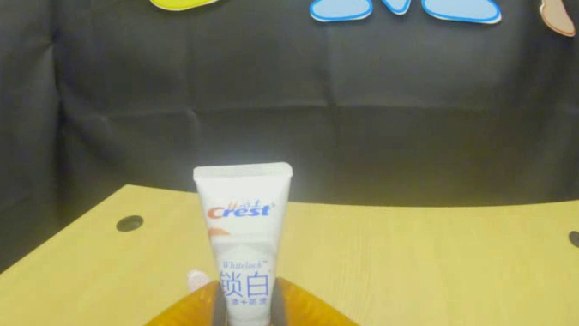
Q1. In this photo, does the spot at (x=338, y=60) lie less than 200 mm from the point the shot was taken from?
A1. No.

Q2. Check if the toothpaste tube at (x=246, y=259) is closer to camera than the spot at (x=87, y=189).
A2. Yes.

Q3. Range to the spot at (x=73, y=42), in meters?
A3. 0.548 m.

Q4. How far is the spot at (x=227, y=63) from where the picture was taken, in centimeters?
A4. 51.2 cm.

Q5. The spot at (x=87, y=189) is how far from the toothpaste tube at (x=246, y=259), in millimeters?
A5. 851 mm.

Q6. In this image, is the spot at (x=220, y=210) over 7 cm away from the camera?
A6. Yes.

